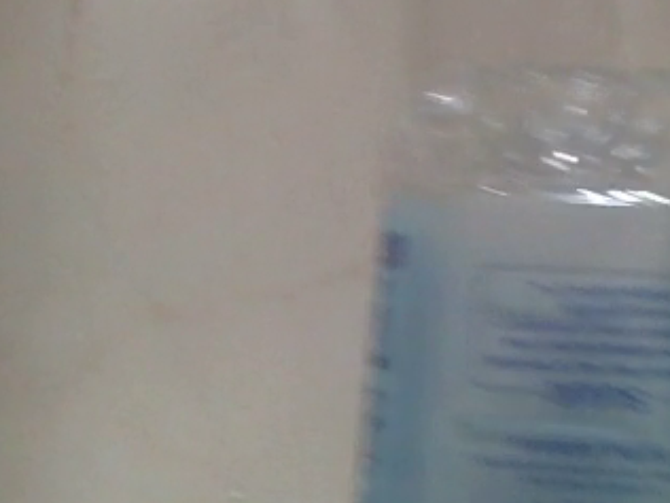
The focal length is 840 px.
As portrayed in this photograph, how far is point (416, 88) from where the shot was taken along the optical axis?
18.1 cm

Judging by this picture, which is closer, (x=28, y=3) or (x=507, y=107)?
(x=507, y=107)

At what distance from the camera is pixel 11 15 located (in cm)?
21.5

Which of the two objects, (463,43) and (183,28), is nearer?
(463,43)

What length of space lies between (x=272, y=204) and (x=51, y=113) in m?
0.060

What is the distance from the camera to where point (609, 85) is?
168 millimetres

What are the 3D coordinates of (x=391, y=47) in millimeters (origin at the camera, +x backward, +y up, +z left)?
(-184, 45, -13)

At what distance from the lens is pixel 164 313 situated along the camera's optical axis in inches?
7.49

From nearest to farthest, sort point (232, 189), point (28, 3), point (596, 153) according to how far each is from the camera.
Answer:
point (596, 153) < point (232, 189) < point (28, 3)

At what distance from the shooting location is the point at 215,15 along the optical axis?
199 millimetres

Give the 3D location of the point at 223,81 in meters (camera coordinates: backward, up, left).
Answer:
(-0.195, 0.038, 0.024)

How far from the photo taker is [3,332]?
0.661ft

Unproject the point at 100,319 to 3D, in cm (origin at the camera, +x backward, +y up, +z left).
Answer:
(-19.5, -1.5, 5.1)

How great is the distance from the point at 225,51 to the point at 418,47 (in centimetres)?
4.5

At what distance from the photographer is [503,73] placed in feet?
0.576

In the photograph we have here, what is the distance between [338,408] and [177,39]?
93 millimetres

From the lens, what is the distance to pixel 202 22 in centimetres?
19.9

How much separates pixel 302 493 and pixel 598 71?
10.7 cm

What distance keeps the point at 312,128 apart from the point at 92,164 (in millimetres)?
53

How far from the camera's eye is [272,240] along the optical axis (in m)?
0.185

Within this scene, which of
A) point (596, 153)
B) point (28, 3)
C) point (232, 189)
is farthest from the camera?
point (28, 3)

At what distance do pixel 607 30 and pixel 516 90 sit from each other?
2.3cm
